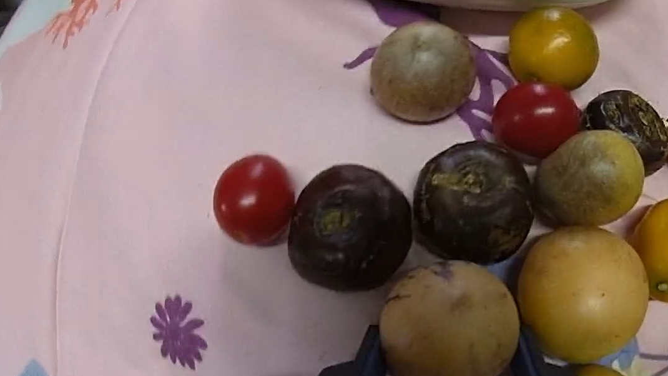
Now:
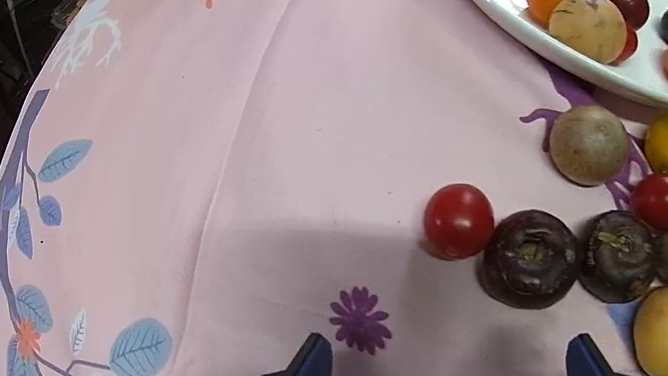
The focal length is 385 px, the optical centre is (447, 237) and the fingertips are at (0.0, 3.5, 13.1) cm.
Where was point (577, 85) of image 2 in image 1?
[415, 11]
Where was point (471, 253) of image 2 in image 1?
[268, 235]
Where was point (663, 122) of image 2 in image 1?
[524, 22]
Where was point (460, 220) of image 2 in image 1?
[245, 198]
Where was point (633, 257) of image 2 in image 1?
[485, 199]
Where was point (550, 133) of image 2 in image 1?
[371, 71]
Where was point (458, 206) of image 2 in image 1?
[244, 182]
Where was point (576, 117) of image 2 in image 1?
[390, 41]
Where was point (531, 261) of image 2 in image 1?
[336, 230]
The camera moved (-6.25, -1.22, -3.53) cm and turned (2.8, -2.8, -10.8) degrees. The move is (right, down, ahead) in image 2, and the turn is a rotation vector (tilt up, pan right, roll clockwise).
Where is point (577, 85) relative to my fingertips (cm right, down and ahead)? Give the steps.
Match in image 1: (415, 11)
Lens distortion: too large to triangulate
Estimated depth ≈ 19.3 cm
Right of the camera ≈ 7.2 cm
Down from the camera ≈ -8.5 cm
Offset = (right, down, depth) - fingertips = (7.2, -8.5, 19.3) - (0.0, 3.5, 13.1) = (7.2, -12.0, 6.2) cm
Between the fingers? no
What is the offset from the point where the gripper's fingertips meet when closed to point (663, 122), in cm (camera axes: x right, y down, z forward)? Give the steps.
Match in image 1: (524, 22)
Lens distortion: too large to triangulate
Estimated depth ≈ 17.6 cm
Right of the camera ≈ 11.6 cm
Down from the camera ≈ -6.2 cm
Offset = (right, down, depth) - fingertips = (11.6, -6.2, 17.6) - (0.0, 3.5, 13.1) = (11.6, -9.7, 4.5) cm
Between the fingers? no
